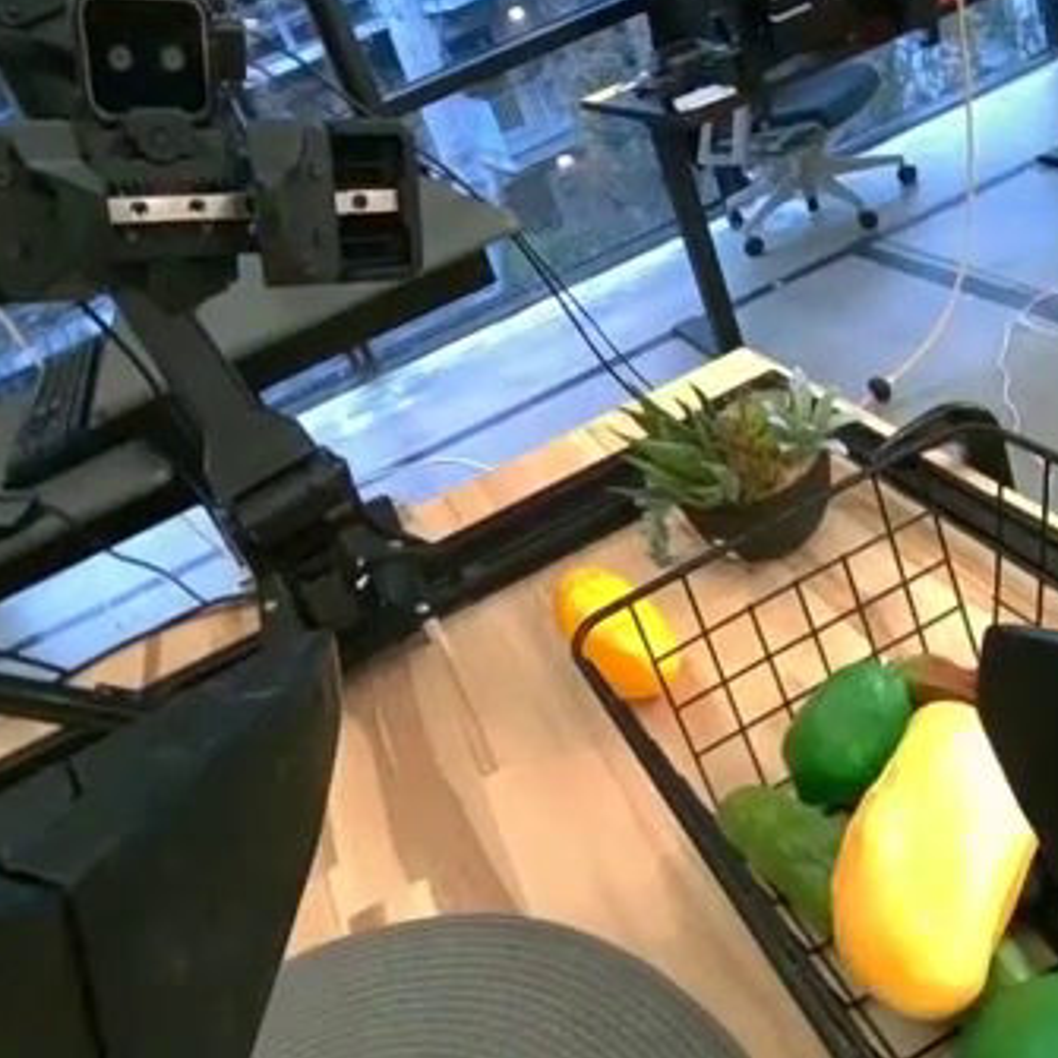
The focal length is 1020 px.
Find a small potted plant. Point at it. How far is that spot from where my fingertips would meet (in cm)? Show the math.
Where the fingertips would meet: at (669, 665), depth ≈ 10.9 cm
Small potted plant: at (727, 459), depth ≈ 60.3 cm
Forward = object depth - fingertip depth = 60.3 - 10.9 = 49.4 cm
Right of the fingertips ≈ 8.2 cm
Down from the fingertips ≈ -3.7 cm
Total distance = √(forward² + right² + down²) = √(49.4² + 8.2² + (-3.7)²) = 50.2 cm
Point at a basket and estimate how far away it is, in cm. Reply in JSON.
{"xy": [980, 535], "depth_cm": 58.4}
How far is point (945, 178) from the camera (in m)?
3.592
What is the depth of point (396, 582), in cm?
71.0
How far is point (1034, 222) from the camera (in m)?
3.055
